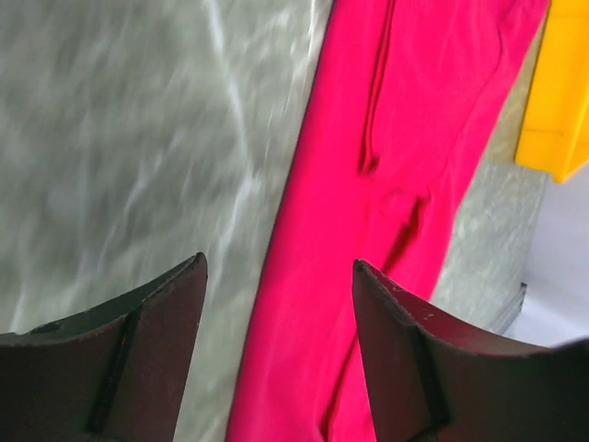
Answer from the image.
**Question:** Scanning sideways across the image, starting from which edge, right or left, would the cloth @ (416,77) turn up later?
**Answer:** Left.

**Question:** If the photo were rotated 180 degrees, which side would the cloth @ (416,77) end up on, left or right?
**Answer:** Left.

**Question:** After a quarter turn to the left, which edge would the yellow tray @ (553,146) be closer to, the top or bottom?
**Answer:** Top.

